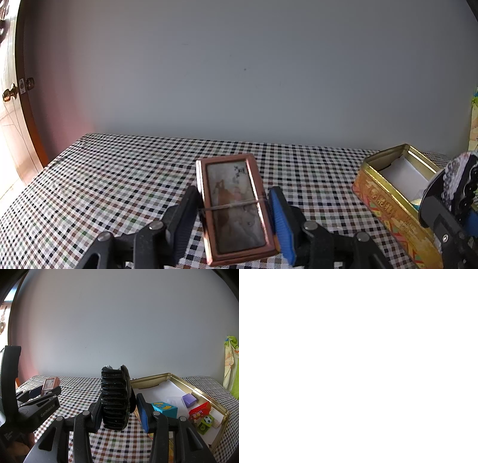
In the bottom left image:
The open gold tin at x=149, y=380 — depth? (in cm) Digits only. 30
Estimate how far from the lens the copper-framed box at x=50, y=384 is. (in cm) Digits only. 17
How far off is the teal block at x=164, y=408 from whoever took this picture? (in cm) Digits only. 14
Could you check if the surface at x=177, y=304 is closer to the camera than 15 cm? no
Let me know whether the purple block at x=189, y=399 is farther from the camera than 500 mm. no
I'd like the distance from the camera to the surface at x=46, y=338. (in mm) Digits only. 373
